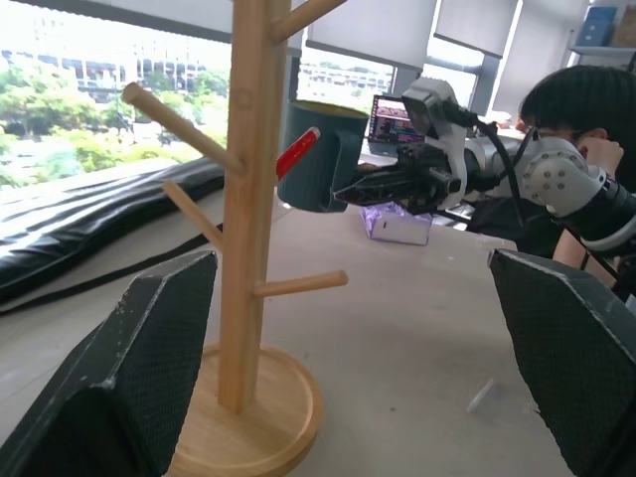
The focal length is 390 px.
Depth-wise, the spot at (244, 438) exceeds the spot at (158, 408) by 7.3 in.
